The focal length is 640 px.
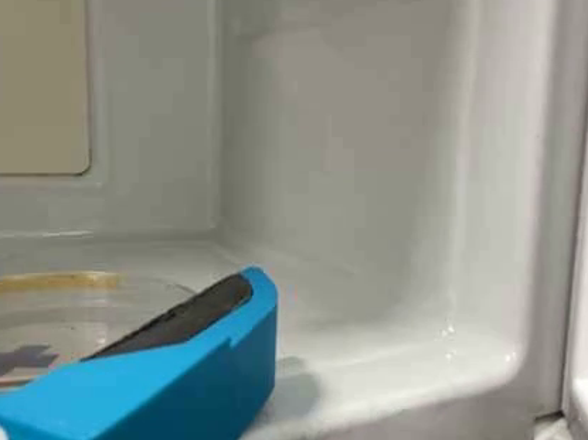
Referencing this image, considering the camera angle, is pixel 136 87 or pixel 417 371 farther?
pixel 136 87

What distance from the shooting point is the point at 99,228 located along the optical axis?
37.9 centimetres

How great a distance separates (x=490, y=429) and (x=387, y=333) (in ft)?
0.167

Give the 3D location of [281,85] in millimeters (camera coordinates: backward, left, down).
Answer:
(-330, 7, -70)

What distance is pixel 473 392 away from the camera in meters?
0.197

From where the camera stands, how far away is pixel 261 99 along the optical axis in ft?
1.145

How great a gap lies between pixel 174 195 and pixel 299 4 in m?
0.145

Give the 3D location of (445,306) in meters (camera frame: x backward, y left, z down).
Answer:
(-0.231, -0.055, 0.031)

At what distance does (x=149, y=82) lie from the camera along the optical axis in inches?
14.85

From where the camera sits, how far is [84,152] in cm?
37.0

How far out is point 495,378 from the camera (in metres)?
0.201

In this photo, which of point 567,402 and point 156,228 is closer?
point 567,402

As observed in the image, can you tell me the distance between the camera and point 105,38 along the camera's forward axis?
364 mm

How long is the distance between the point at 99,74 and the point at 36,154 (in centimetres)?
5.7

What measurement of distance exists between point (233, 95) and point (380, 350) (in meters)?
0.207

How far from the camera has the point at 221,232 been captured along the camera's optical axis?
15.75 inches

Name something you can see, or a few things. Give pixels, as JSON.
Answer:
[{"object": "petri dish", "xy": [44, 324]}]
